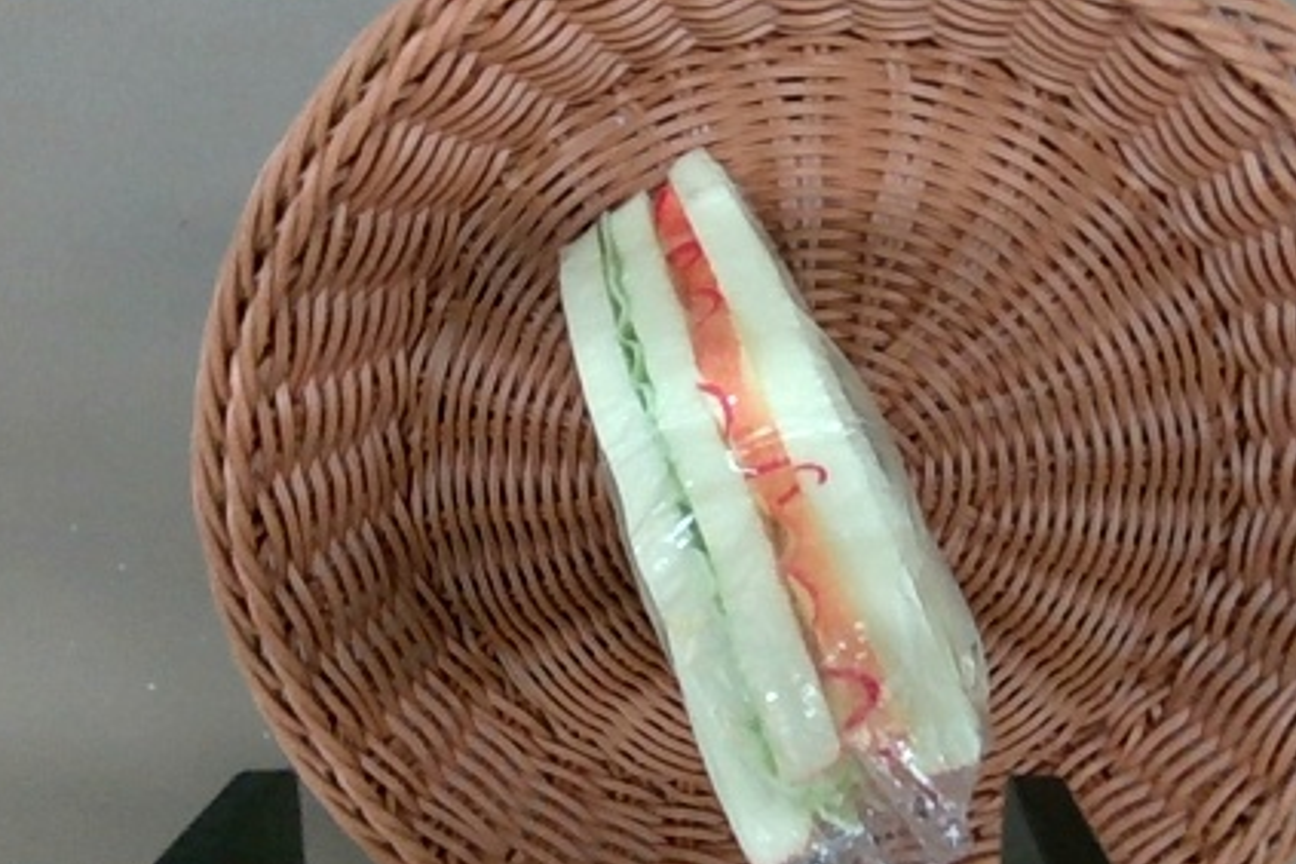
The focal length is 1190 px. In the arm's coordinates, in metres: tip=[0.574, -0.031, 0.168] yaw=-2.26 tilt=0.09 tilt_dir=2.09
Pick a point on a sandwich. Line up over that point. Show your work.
Sandwich: pixel (758, 534)
Where the gripper would land: (694, 604)
Error right in the picture ≈ 0.012 m
Error up in the picture ≈ 0.012 m
Picture right, in the arm's axes = (cos(yaw), sin(yaw)) = (cos(-2.26), sin(-2.26)) = (-0.636, -0.772)
Picture up, in the arm's axes = (-sin(yaw), cos(yaw)) = (0.772, -0.636)
Move = error right × picture right + error up × picture up = 0.012 × (-0.636, -0.772) + 0.012 × (0.772, -0.636) = (0.002, -0.017) m
Target = tip + move = (0.574, -0.031) + (0.002, -0.017) = (0.576, -0.048) m
Distance to move = √(0.002² + (-0.017)²) = 0.017 m
Lined up before the move (within 0.02 m)? 0.017 < 0.02, so yes
